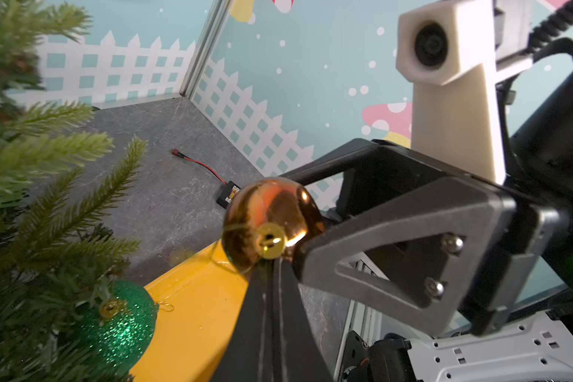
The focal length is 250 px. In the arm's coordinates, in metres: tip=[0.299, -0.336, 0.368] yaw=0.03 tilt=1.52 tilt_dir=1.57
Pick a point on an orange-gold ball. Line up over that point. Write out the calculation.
Orange-gold ball: pixel (272, 217)
Where the gripper would land: (270, 298)
Offset right in the picture ~ -0.009 m
Offset up in the picture ~ 0.018 m
Picture right, in the arm's axes = (cos(yaw), sin(yaw)) = (cos(0.03), sin(0.03)) = (1.000, 0.030)
Picture up, in the arm's axes = (-sin(yaw), cos(yaw)) = (-0.030, 1.000)
Move = offset right * picture right + offset up * picture up = -0.009 * (1.000, 0.030) + 0.018 * (-0.030, 1.000) = (-0.010, 0.018) m
Target = tip + move = (0.299, -0.336) + (-0.010, 0.018) = (0.289, -0.318) m
Distance to move = sqrt((-0.010)**2 + 0.018**2) = 0.021 m
Lined up to begin with (within 0.02 m)? 0.021 >= 0.02, so no
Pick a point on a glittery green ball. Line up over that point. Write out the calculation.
Glittery green ball: pixel (118, 336)
Where the gripper would land: (270, 298)
Offset right in the picture ~ -0.040 m
Offset up in the picture ~ 0.023 m (measured in the arm's xy plane; from this camera angle, the point appears below the landing spot)
Picture right, in the arm's axes = (cos(yaw), sin(yaw)) = (cos(0.03), sin(0.03)) = (1.000, 0.030)
Picture up, in the arm's axes = (-sin(yaw), cos(yaw)) = (-0.030, 1.000)
Move = offset right * picture right + offset up * picture up = -0.040 * (1.000, 0.030) + 0.023 * (-0.030, 1.000) = (-0.041, 0.022) m
Target = tip + move = (0.299, -0.336) + (-0.041, 0.022) = (0.258, -0.314) m
Distance to move = sqrt((-0.041)**2 + 0.022**2) = 0.047 m
Lined up to begin with (within 0.02 m)? 0.047 >= 0.02, so no
